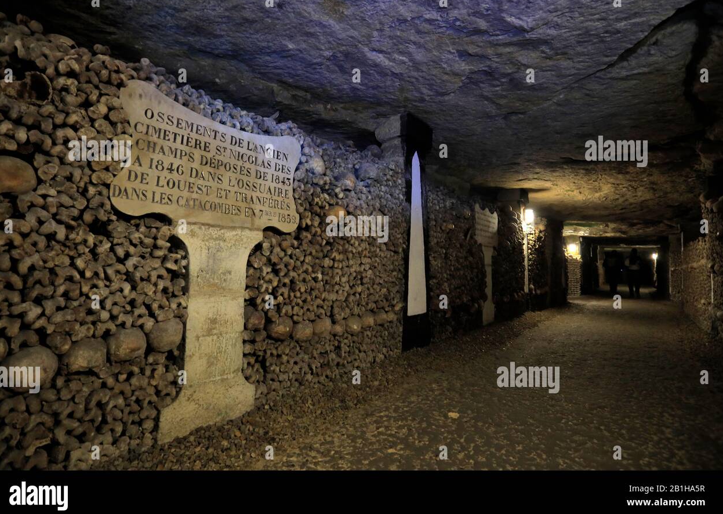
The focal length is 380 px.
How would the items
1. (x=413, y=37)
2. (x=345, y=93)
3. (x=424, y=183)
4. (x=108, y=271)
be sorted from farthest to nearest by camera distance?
(x=424, y=183)
(x=345, y=93)
(x=413, y=37)
(x=108, y=271)

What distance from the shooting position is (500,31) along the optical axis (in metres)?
2.95

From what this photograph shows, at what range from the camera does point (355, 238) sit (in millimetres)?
4037

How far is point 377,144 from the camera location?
5.24 metres

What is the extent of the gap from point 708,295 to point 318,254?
7.69 m

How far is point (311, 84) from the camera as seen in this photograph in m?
3.81

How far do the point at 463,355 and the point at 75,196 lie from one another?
4444 millimetres

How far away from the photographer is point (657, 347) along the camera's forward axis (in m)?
5.59

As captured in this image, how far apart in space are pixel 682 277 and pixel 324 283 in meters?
11.6

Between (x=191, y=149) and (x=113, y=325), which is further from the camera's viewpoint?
(x=191, y=149)

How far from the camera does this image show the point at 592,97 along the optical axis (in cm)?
404

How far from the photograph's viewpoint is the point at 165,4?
254 centimetres

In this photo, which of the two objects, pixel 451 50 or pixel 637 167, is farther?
pixel 637 167

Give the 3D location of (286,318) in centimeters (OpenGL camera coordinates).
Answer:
(-64, -52, -323)

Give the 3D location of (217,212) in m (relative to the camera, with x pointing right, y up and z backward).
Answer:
(-1.04, 0.32, -2.74)

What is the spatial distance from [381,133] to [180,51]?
2462mm

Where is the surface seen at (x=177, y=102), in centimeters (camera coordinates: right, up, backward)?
(-125, 105, -256)

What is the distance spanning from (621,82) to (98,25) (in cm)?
454

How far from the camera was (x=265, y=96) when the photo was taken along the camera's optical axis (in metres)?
3.81

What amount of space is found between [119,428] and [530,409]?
119 inches

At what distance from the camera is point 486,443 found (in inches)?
103

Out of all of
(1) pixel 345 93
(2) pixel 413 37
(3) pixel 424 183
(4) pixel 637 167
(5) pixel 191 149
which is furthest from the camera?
(4) pixel 637 167
